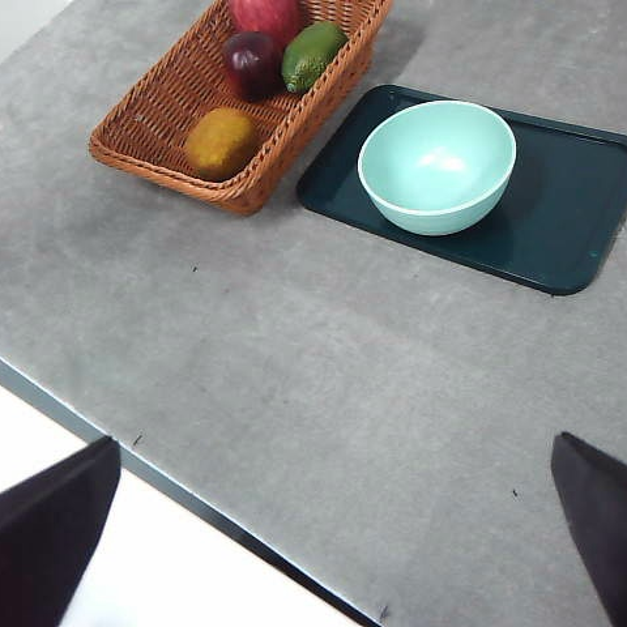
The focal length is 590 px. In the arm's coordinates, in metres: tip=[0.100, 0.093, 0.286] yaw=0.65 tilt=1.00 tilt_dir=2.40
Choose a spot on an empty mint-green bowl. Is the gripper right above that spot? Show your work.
Empty mint-green bowl: at (436, 162)
Where the gripper would land: (457, 625)
Offset right in the picture ≈ 0.022 m, ignoring height (the point only appears left of the landing spot because of the viewpoint)
Offset up in the picture ≈ 0.348 m
Picture right, in the arm's axes = (cos(yaw), sin(yaw)) = (cos(0.65), sin(0.65)) = (0.796, 0.605)
Picture up, in the arm's axes = (-sin(yaw), cos(yaw)) = (-0.605, 0.796)
Move = offset right * picture right + offset up * picture up = 0.022 * (0.796, 0.605) + 0.348 * (-0.605, 0.796) = (-0.193, 0.290) m
Target = tip + move = (0.100, 0.093) + (-0.193, 0.290) = (-0.093, 0.383) m
Length of the move = sqrt((-0.193)^2 + 0.290^2) = 0.348 m
Lined up (within 0.02 m)? 0.348 >= 0.02, so no
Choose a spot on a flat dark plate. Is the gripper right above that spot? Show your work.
Flat dark plate: at (574, 196)
Where the gripper would land: (457, 625)
Offset right in the picture ≈ 0.124 m
Offset up in the picture ≈ 0.300 m
Picture right, in the arm's axes = (cos(yaw), sin(yaw)) = (cos(0.65), sin(0.65)) = (0.796, 0.605)
Picture up, in the arm's axes = (-sin(yaw), cos(yaw)) = (-0.605, 0.796)
Move = offset right * picture right + offset up * picture up = 0.124 * (0.796, 0.605) + 0.300 * (-0.605, 0.796) = (-0.083, 0.314) m
Target = tip + move = (0.100, 0.093) + (-0.083, 0.314) = (0.017, 0.407) m
Length of the move = sqrt((-0.083)^2 + 0.314^2) = 0.325 m
Lined up (within 0.02 m)? 0.325 >= 0.02, so no
